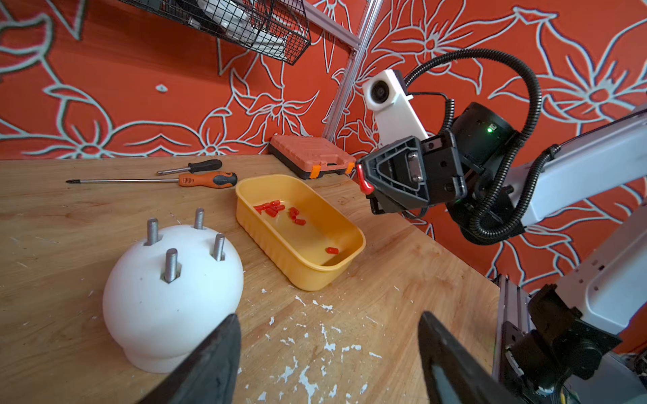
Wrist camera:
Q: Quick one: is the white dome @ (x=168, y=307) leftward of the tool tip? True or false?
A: true
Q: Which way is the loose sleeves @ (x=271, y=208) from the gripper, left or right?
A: left
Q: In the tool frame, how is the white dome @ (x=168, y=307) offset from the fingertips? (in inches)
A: left: 5.1 in; down: 2.8 in; forward: 2.5 in
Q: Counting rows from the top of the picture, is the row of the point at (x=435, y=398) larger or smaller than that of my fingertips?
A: larger
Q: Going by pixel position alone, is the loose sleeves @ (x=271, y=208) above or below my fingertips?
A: above
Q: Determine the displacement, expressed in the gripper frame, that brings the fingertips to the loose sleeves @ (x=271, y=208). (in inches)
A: left: 4.8 in; down: 6.2 in; forward: 14.3 in
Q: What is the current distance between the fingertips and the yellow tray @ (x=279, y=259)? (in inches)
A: 11.0 in
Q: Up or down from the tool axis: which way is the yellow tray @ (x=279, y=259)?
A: down
